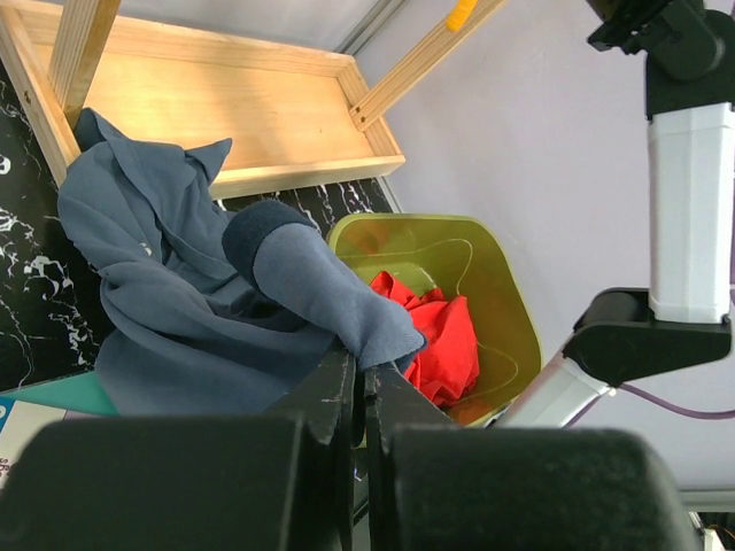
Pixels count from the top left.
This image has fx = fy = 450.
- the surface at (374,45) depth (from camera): 35.2 in
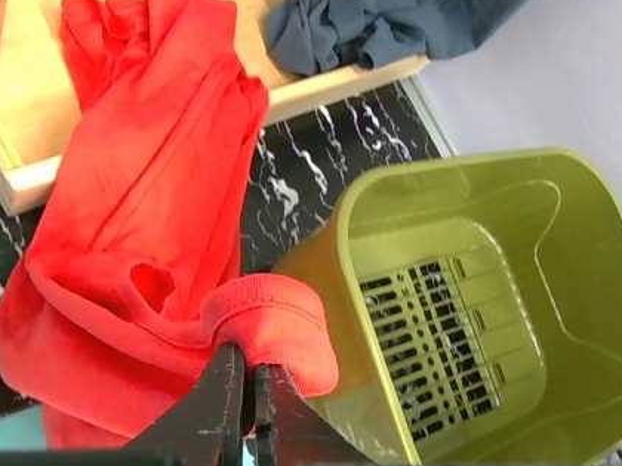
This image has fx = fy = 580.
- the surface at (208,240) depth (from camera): 20.5 in
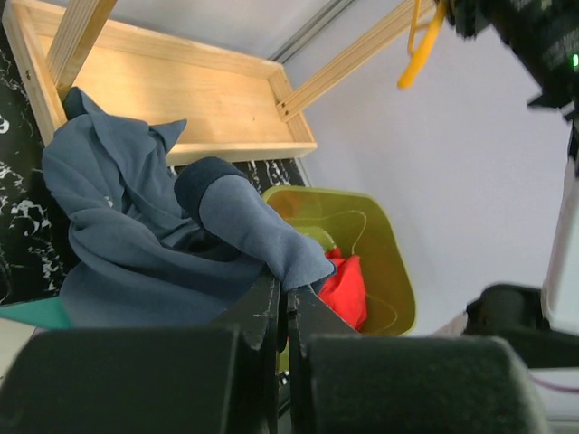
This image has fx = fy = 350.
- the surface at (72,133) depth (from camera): 16.2 in
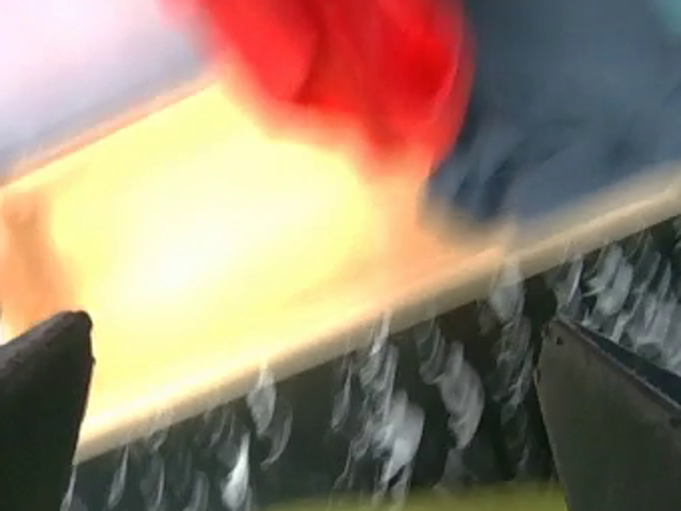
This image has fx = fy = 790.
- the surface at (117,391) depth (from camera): 24.3 in
